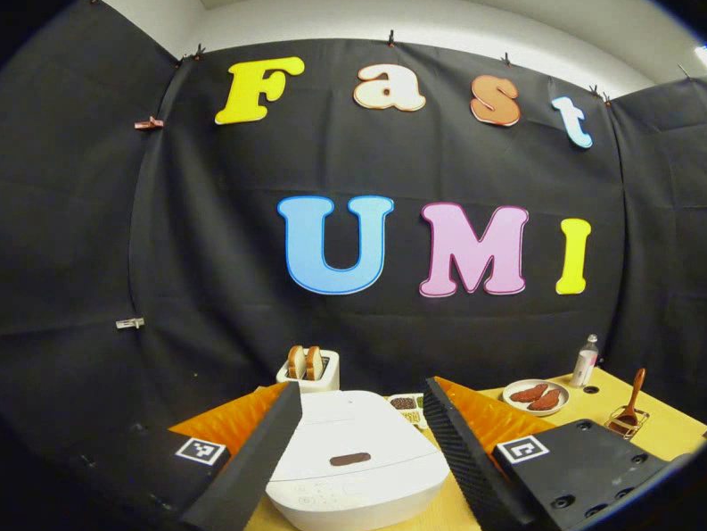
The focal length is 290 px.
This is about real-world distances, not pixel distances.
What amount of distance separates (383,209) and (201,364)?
0.809 meters

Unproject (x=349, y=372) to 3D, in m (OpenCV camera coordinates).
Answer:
(-0.011, 0.372, 0.815)

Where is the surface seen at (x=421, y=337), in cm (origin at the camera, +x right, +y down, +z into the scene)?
(19.8, 24.2, 79.7)

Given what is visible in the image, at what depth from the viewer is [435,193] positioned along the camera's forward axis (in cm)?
78.3

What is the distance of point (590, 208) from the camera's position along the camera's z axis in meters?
0.735

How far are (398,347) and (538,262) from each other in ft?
1.717

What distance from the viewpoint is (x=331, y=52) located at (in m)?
0.733

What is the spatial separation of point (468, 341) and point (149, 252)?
3.395 ft

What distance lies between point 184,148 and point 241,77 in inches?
13.74

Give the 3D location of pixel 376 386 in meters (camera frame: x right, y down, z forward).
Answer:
(0.071, 0.431, 0.815)

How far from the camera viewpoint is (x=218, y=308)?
787 millimetres

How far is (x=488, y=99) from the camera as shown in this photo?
74.6 cm

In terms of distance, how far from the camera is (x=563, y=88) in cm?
69.1

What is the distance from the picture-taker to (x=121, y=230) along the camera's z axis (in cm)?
65.6

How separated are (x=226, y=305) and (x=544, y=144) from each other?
1.199 meters

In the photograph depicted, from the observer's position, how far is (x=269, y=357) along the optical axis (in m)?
0.807

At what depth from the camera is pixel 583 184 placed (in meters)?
0.730

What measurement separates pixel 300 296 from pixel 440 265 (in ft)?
1.349
